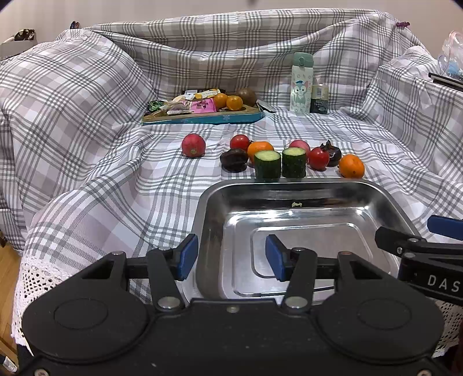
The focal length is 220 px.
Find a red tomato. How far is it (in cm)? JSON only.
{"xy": [319, 157], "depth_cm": 31.0}
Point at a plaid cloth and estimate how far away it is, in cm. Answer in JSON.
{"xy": [92, 183], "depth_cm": 17.8}
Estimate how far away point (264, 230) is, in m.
0.250
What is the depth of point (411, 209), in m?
0.237
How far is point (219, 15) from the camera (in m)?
0.492
